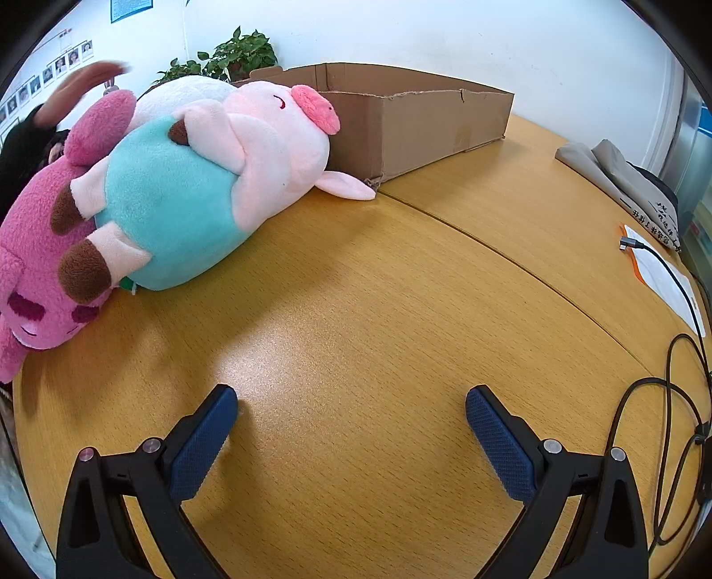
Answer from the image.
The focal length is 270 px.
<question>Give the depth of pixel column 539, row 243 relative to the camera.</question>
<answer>19.4 centimeters</answer>
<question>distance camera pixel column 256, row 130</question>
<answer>11.8 centimeters</answer>
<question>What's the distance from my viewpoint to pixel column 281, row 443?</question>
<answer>11.1 centimeters</answer>
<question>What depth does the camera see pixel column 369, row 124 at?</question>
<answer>16.7 centimeters</answer>
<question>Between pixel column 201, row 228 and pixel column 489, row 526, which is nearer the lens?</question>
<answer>Pixel column 489, row 526</answer>
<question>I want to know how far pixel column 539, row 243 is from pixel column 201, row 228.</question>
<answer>25.1 centimeters</answer>
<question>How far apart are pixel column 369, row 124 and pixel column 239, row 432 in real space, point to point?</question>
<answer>21.0 centimeters</answer>
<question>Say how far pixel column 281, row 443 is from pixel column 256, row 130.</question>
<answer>15.7 centimeters</answer>
